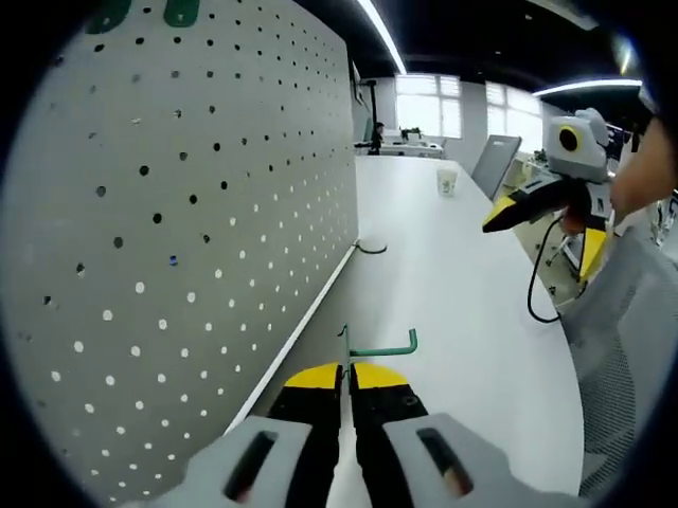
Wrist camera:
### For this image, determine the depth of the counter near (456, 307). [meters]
approximately 0.261 m

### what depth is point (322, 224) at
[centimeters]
approximately 27.2 cm

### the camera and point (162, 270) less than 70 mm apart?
no

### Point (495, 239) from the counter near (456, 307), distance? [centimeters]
approximately 25.5 cm

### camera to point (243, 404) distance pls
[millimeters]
approximately 158 mm

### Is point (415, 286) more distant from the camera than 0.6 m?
no

